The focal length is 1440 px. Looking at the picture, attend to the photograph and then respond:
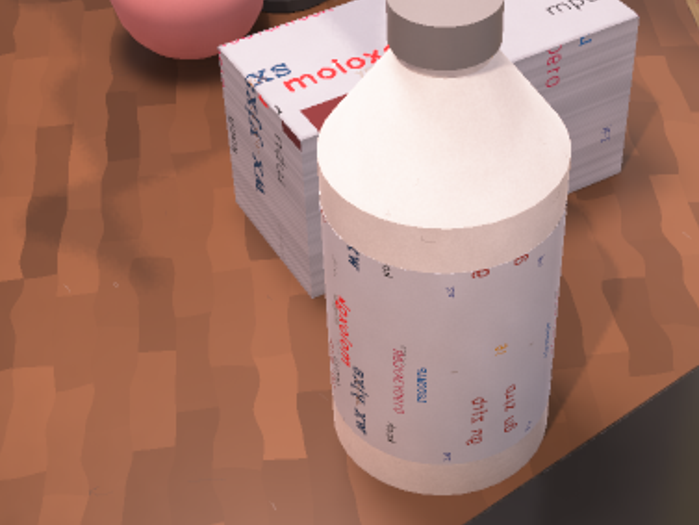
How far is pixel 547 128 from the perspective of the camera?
386 mm

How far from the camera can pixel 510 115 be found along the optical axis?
0.375m

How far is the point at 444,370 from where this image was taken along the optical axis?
0.409m

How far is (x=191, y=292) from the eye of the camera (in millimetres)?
519

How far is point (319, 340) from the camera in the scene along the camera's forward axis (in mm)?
499

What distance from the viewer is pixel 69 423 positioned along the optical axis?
47.5 centimetres
